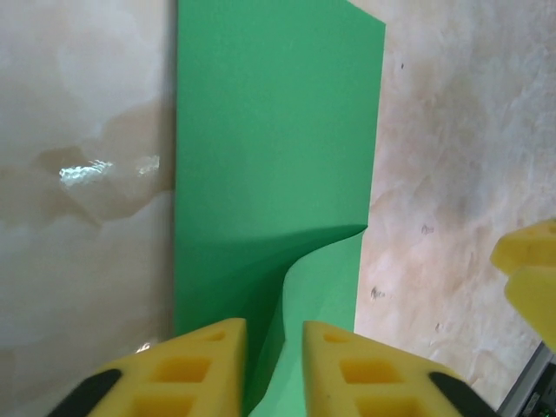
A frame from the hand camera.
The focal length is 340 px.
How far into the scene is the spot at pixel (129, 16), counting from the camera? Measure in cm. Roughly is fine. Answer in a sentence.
Relative to the camera, the spot at pixel (129, 16) sits at a depth of 8 cm.
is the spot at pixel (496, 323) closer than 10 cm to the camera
no
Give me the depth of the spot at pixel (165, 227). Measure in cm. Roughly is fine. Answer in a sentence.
Seen from the camera, the spot at pixel (165, 227) lies at a depth of 10 cm.
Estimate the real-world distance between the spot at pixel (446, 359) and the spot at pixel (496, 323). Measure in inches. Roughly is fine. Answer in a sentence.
Between the spot at pixel (446, 359) and the spot at pixel (496, 323), the distance is 4 in.
